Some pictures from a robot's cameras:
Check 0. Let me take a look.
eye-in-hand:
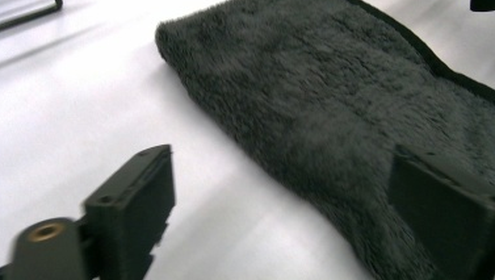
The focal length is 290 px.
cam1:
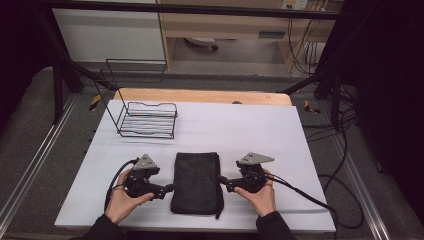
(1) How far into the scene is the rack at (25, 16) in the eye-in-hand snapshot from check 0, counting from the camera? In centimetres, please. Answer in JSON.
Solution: {"result_cm": 18.7}
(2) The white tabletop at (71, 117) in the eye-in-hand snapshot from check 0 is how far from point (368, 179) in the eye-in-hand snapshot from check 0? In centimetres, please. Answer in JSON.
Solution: {"result_cm": 16.2}
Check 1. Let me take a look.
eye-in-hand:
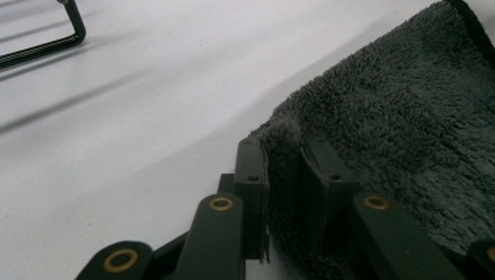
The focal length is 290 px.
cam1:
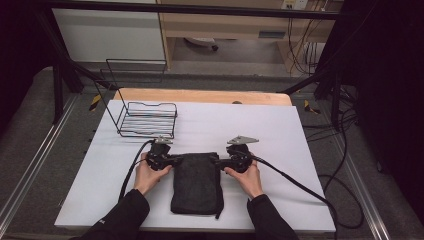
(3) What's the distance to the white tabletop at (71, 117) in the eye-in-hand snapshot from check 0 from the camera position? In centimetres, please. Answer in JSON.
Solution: {"result_cm": 15.9}
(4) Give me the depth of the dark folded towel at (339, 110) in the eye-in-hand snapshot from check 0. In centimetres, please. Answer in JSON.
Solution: {"result_cm": 16.2}
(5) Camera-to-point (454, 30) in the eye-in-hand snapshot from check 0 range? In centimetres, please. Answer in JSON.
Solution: {"result_cm": 24.2}
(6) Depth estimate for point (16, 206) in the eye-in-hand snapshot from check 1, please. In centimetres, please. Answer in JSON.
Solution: {"result_cm": 9.5}
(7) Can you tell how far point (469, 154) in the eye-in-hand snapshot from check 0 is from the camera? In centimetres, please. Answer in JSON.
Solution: {"result_cm": 16.3}
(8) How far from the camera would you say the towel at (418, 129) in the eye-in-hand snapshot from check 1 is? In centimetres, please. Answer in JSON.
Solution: {"result_cm": 10.2}
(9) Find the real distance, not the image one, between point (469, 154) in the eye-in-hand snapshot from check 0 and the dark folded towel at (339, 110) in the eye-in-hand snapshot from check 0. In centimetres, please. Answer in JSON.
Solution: {"result_cm": 8.1}
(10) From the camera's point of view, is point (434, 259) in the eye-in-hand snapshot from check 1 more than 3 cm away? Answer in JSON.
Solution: {"result": true}
